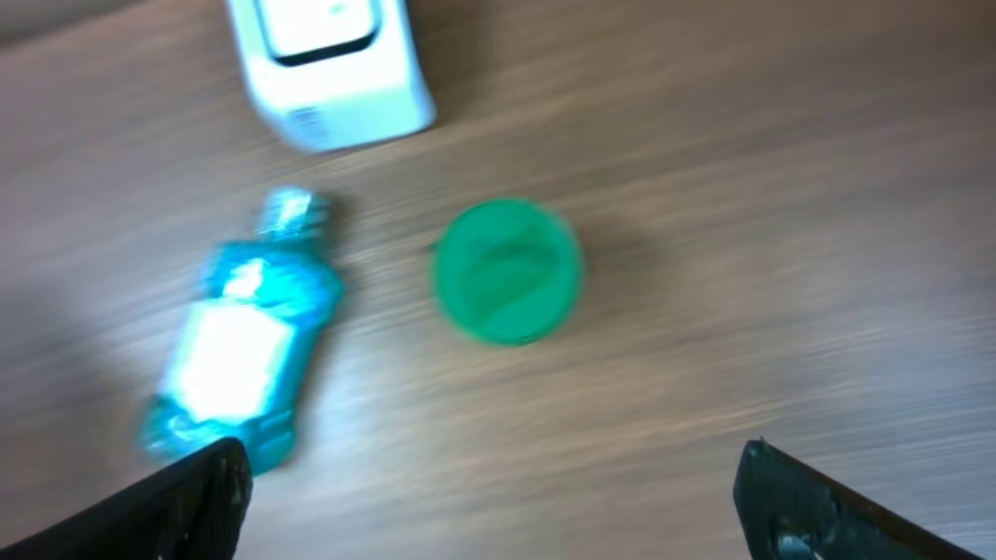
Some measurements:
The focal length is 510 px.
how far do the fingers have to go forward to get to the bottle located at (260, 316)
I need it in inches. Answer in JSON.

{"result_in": 7.1}

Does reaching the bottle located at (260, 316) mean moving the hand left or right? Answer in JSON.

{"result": "left"}

